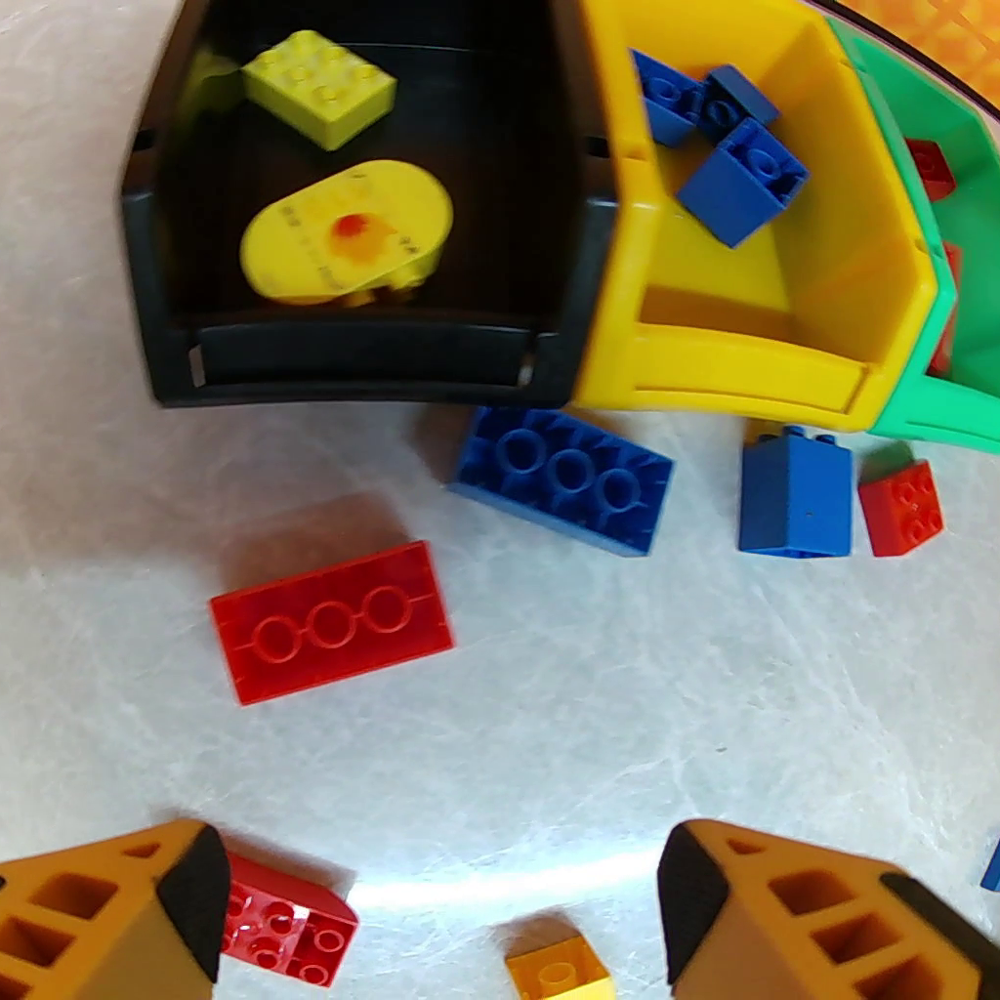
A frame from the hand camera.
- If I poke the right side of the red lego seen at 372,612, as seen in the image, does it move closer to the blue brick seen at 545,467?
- No.
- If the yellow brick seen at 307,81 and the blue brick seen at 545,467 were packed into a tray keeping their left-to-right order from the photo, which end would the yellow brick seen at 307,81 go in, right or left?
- Left.
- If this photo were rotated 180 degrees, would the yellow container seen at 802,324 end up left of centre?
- Yes.
